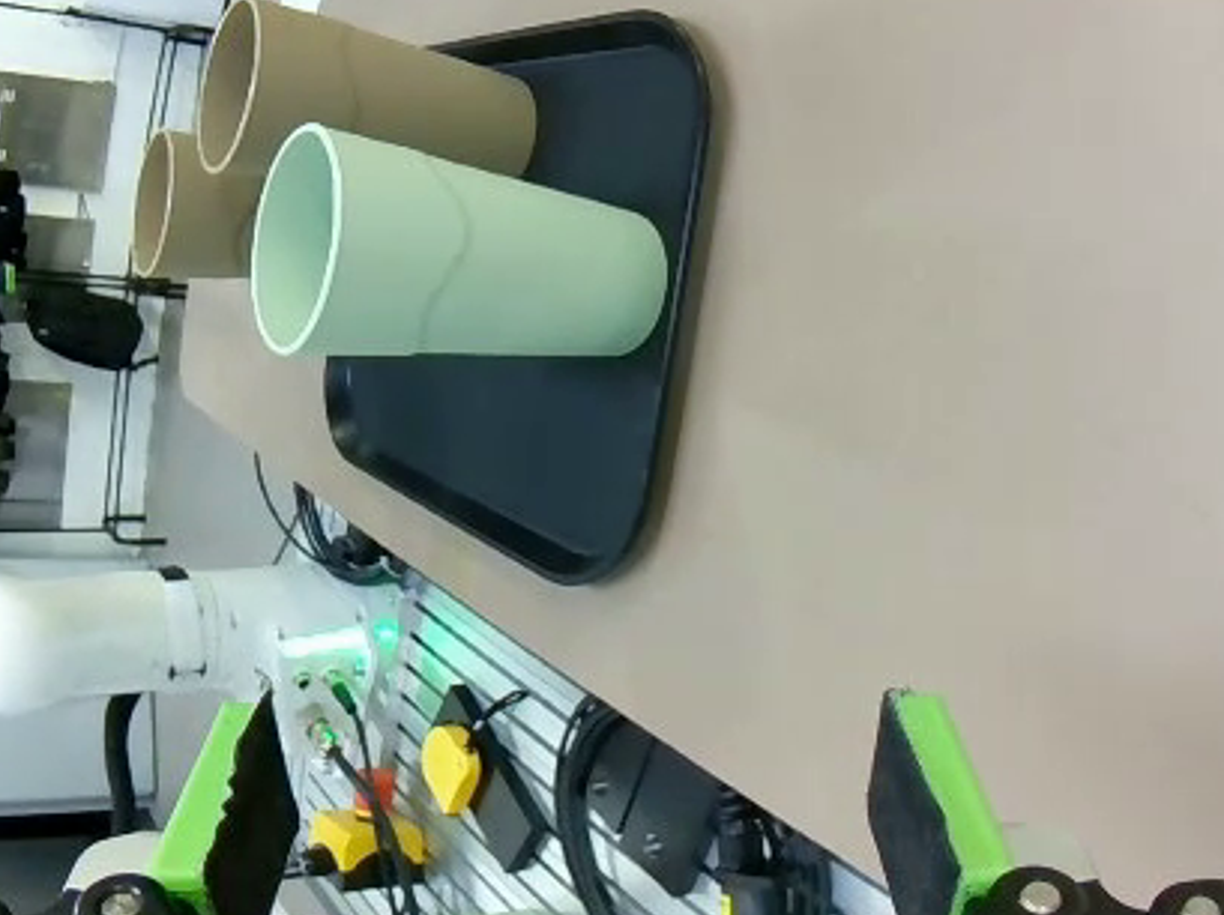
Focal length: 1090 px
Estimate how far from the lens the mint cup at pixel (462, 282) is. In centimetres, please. About 39.8 centimetres.
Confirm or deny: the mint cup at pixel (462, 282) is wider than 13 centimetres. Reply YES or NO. NO.
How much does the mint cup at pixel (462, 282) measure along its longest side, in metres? That's around 0.174 metres.
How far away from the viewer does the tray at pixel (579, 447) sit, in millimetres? It's 511 millimetres away.
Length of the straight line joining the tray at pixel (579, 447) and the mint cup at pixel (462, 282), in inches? It comes to 5.4 inches.
